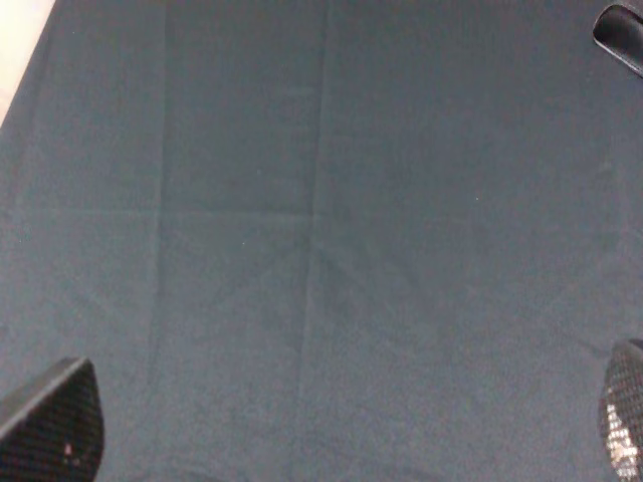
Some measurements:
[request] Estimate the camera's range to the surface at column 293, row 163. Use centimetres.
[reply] 41.5 cm
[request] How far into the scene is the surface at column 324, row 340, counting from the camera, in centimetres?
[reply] 35.3 cm
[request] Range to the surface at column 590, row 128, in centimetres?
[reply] 43.9 cm
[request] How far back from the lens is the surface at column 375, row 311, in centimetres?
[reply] 36.4 cm
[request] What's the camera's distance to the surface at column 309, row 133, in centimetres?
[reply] 42.9 cm
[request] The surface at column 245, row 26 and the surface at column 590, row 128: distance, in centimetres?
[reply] 26.9 cm
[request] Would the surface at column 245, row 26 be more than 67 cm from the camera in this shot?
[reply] no
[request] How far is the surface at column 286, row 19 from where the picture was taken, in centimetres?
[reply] 48.4 cm
